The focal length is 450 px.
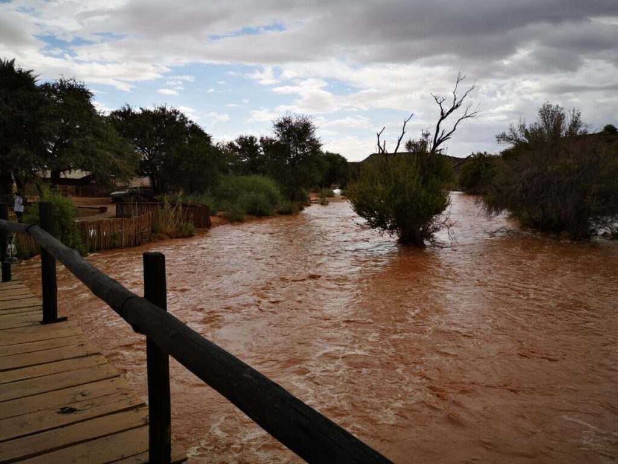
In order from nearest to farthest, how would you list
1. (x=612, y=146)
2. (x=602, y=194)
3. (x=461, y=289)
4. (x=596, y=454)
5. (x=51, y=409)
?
(x=51, y=409) → (x=596, y=454) → (x=461, y=289) → (x=602, y=194) → (x=612, y=146)

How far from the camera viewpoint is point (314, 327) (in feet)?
21.4

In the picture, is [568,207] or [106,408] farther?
[568,207]

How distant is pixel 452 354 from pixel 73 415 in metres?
4.22

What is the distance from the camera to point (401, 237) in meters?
14.5

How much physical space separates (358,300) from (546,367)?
3438 mm

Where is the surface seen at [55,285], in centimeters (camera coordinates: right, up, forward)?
(-254, -54, 454)

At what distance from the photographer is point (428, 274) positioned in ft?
33.6

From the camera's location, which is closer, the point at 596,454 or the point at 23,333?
the point at 596,454

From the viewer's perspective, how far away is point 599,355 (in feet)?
18.1

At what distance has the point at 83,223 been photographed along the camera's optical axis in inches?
505

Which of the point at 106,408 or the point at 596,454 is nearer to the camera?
the point at 106,408

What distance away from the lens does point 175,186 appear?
29125 millimetres

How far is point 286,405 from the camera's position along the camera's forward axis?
1369 mm

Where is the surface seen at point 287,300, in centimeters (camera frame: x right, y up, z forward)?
(-38, -122, 805)

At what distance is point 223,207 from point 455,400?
66.6ft

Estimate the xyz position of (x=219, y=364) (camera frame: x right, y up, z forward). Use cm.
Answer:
(-32, -48, 163)

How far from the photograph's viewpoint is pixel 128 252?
518 inches

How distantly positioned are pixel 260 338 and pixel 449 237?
11.5 meters

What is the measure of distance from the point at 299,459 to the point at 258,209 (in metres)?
22.0

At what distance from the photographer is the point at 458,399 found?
437 cm

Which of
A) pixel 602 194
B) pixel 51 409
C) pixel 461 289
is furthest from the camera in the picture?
pixel 602 194

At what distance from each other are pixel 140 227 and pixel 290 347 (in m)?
10.2
